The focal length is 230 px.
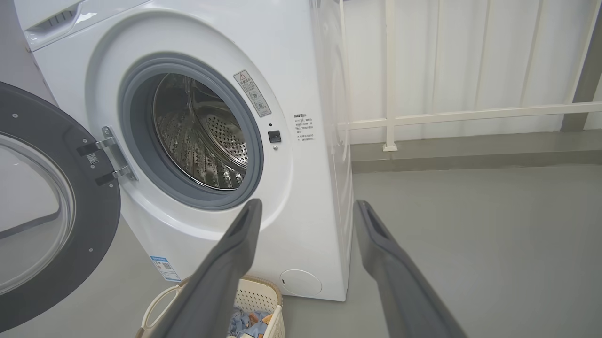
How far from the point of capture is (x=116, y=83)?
0.44m

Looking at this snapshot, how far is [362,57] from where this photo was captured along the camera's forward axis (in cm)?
98.2

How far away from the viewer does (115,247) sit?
3.067 feet

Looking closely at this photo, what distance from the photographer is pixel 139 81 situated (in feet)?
1.40

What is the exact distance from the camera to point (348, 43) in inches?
37.69

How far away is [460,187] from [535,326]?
56.0 centimetres

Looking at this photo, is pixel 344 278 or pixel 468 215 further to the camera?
pixel 468 215

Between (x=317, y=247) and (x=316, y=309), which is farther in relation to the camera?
(x=316, y=309)

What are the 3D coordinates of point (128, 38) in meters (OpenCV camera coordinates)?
(-0.297, -0.231, 0.391)

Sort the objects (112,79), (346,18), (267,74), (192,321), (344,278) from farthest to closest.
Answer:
(346,18) → (344,278) → (112,79) → (267,74) → (192,321)

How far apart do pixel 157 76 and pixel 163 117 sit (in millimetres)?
172

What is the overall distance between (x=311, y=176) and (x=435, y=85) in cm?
86.6

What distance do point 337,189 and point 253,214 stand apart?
388 mm

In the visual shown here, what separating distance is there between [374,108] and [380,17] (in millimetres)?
368

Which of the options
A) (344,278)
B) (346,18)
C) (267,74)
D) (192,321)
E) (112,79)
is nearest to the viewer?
(192,321)

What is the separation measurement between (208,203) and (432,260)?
623mm

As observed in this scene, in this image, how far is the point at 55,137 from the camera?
416mm

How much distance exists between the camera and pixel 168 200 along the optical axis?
0.56 metres

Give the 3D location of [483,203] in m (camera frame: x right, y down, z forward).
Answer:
(0.656, 0.120, 0.803)

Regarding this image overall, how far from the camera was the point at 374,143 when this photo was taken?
45.67 inches

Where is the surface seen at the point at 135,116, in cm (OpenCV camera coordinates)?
(-34.8, -11.5, 48.6)

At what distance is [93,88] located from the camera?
45.4 cm

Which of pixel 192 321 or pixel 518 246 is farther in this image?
pixel 518 246
